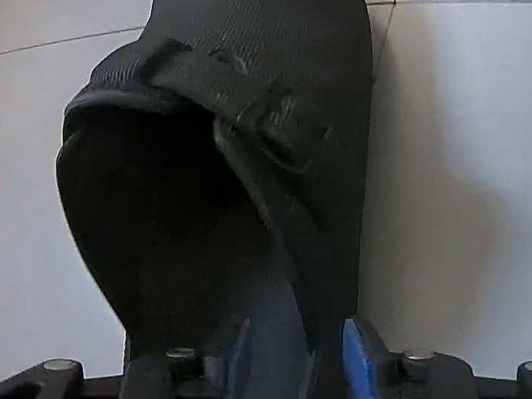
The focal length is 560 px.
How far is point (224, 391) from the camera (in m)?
0.093
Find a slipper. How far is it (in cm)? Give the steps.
Location: (172, 226)
Endpoints: (59, 188), (361, 210)
Size in pixels = √((361 - 59)² + (210 - 188)²) = 303 px
True size ≈ 11.9 cm
Distance = focal length × true size / size in pixels = 560 × 11.9 / 303 = 22.0 cm
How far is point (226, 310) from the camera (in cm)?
21.5
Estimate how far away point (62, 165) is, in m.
0.202
